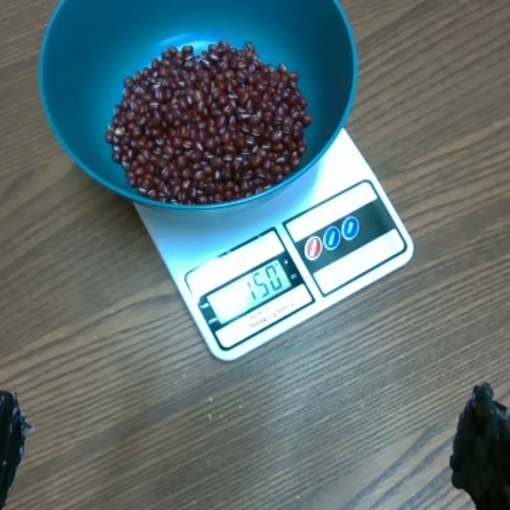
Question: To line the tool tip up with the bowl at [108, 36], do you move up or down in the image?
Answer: Up.

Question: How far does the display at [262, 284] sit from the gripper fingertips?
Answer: 0.204 meters.

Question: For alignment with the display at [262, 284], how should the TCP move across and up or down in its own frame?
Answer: 0.011 meters to the right and 0.075 meters down.

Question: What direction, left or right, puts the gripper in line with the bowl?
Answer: Left.

